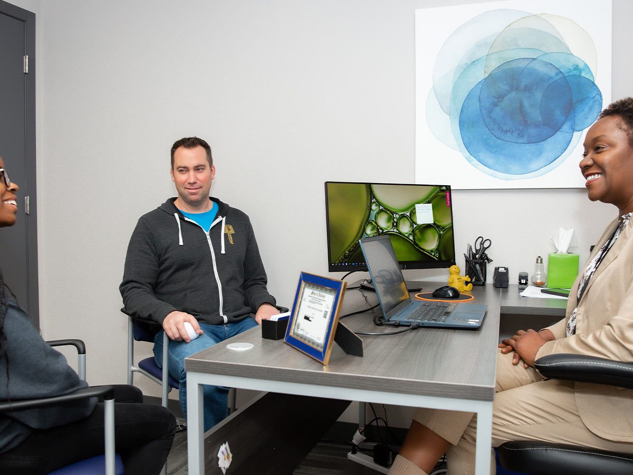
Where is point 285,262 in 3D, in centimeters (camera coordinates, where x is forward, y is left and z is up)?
(287, 16, -13)

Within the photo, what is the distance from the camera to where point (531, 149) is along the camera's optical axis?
8.24ft

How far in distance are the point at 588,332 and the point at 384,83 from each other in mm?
1590

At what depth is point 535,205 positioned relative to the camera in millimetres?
2543

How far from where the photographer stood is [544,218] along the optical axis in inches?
99.7

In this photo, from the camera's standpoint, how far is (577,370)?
1.29 meters

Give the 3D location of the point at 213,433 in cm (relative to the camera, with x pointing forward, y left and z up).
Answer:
(138, 26, -49)

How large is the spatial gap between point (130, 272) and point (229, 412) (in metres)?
0.90

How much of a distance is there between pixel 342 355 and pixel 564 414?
588mm

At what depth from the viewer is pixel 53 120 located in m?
3.22

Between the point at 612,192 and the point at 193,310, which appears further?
the point at 193,310

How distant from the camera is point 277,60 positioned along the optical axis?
2.84 meters

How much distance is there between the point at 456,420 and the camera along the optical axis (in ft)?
4.65

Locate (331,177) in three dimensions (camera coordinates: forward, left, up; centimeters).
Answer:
(277, -8, 30)

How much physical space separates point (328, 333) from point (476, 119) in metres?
1.70

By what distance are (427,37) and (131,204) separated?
1821 mm

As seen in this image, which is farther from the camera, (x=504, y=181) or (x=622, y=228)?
(x=504, y=181)

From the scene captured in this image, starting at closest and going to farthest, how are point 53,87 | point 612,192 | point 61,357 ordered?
point 61,357, point 612,192, point 53,87

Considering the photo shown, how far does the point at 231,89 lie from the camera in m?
2.91

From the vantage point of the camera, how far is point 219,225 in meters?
2.55

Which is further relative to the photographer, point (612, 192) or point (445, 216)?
point (445, 216)

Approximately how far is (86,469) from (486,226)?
1.97m

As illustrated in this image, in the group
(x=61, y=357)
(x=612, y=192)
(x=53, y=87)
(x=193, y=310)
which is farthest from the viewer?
(x=53, y=87)
